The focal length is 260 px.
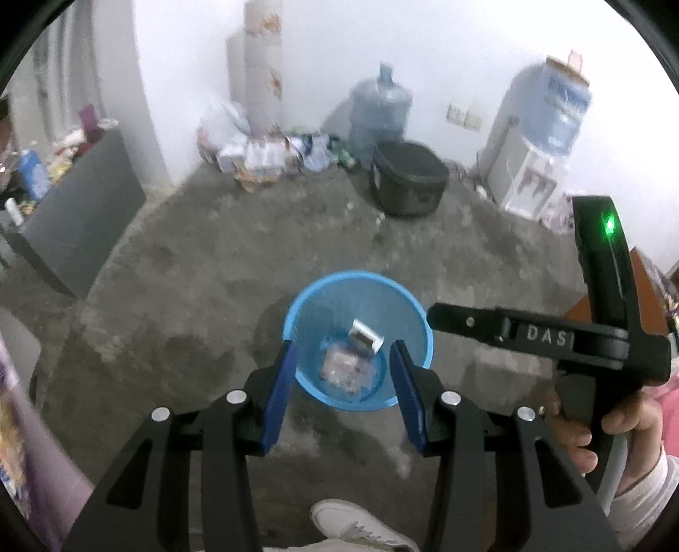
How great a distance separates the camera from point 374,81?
78.1 centimetres

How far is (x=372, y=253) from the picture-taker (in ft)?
2.549

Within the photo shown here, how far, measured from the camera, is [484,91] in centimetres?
76.5

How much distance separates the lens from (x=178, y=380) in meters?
0.535

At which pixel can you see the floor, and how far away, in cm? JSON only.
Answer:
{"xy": [212, 263], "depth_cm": 72.9}

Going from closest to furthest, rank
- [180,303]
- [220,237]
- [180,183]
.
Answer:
[180,303]
[220,237]
[180,183]

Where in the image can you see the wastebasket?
[359, 340]

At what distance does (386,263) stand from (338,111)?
803 millimetres

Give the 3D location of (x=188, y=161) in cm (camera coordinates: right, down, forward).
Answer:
(-69.3, -58.2, 95.5)

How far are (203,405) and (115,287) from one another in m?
0.552

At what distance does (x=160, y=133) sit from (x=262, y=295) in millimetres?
825

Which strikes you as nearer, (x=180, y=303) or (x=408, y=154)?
(x=180, y=303)

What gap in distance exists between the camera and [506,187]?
938 millimetres

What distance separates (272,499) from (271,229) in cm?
76.0

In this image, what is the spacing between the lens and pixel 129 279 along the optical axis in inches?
26.68

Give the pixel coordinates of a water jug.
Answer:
(380,115)

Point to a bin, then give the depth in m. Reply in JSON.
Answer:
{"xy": [410, 178], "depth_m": 0.709}

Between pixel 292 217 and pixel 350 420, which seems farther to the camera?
pixel 292 217

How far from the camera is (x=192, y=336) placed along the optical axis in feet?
1.980

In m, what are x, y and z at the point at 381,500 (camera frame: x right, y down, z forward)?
(0.094, 0.464, 0.421)

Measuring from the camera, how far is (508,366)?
23.61 inches
